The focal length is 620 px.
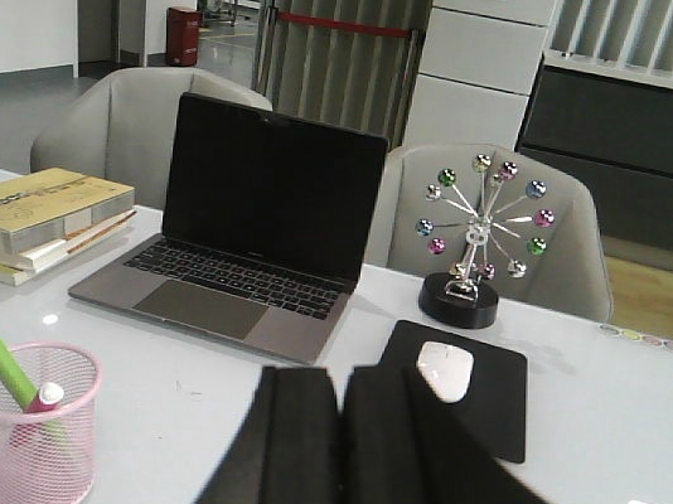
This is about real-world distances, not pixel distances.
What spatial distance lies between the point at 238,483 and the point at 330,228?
2.516 feet

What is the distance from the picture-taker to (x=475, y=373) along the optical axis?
2.349 feet

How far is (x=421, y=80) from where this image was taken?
325.4cm

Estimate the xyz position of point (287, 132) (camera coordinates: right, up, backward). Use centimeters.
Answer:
(-6.5, 15.9, -82.9)

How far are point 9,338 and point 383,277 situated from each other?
490 millimetres

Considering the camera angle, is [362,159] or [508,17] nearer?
[362,159]

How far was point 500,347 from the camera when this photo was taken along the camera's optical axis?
78.4cm

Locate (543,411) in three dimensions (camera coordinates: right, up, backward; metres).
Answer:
(0.222, -0.171, -0.674)

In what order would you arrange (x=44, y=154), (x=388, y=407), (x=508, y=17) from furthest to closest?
(x=508, y=17) → (x=44, y=154) → (x=388, y=407)

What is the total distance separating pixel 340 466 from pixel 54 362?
0.46m

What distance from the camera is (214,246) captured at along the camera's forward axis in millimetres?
886

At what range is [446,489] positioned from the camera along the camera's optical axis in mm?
77

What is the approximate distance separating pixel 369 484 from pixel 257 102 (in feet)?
4.01

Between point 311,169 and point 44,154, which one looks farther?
point 44,154

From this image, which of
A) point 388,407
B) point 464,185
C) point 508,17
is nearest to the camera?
point 388,407

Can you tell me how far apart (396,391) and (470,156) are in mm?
1040

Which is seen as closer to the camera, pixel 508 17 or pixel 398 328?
pixel 398 328

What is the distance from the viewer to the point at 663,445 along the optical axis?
65.5 centimetres

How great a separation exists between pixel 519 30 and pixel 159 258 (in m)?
2.68

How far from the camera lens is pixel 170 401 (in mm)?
591

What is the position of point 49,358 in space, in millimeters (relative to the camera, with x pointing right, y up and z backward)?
(-222, -82, -483)

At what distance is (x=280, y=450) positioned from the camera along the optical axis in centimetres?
8.9

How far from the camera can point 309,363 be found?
66.7 centimetres
